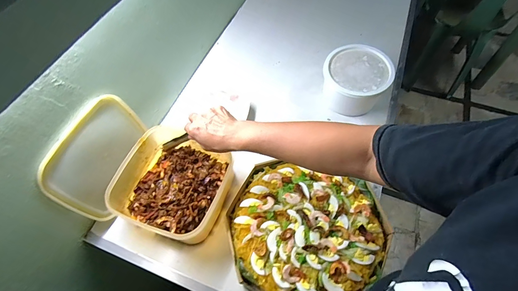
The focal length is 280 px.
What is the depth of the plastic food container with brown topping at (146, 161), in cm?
59.3
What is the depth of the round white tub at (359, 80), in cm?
71.8
